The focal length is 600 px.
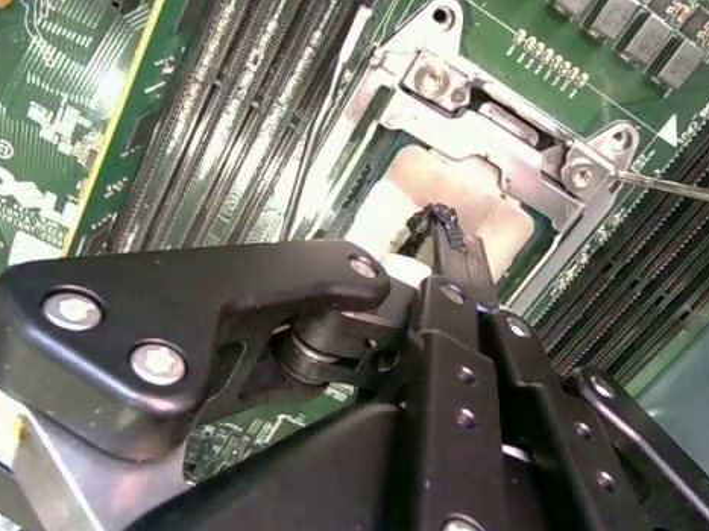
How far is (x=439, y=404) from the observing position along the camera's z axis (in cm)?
8.5

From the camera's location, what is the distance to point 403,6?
146 millimetres

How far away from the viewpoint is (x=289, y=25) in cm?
14.9

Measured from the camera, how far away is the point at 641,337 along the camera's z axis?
0.18 metres

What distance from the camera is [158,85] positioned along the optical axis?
0.14 m

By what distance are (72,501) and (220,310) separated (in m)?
0.03

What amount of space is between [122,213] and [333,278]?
0.287ft

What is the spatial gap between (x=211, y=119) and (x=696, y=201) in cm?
13.3

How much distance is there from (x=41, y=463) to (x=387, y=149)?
11.0 centimetres

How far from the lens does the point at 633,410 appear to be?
0.12m

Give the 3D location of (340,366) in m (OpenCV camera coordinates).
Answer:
(-0.002, 0.019, 0.114)

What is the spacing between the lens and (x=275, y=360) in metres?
0.12

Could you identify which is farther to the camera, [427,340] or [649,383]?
[649,383]

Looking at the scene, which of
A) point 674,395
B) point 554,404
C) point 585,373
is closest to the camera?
point 554,404

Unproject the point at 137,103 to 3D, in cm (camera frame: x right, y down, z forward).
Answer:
(-4.7, -3.5, 13.6)

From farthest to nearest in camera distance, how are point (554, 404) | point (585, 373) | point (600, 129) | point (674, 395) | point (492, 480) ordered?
point (674, 395) > point (600, 129) > point (585, 373) > point (554, 404) > point (492, 480)

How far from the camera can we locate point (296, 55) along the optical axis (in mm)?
152

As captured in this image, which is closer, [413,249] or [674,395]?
[413,249]

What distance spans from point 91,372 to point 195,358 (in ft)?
0.04

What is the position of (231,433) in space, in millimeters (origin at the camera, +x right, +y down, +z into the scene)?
(-43, 59, 212)

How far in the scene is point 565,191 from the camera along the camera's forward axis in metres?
0.16

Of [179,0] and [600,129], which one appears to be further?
[600,129]

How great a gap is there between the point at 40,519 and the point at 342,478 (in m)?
0.04
